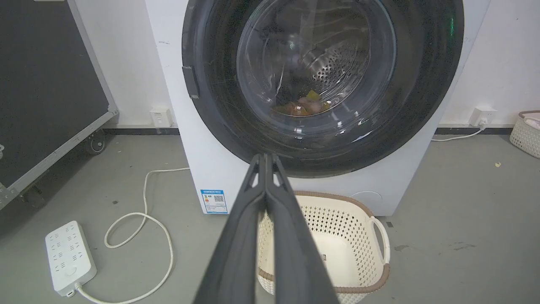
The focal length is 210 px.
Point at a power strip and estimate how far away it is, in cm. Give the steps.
Pixel: (72, 265)
Endpoints: (49, 266), (90, 252)
Span in the image = sqrt((90 - 49)**2 + (266 - 252)**2) = 43 px
Real span ~ 11.3 cm
Depth = focal length * real span / span in the image = 210 * 11.3 / 43 = 55.2 cm
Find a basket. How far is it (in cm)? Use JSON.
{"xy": [340, 220], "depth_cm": 59.4}
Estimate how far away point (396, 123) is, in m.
0.421
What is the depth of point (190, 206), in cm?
74.2
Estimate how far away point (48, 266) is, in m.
0.565
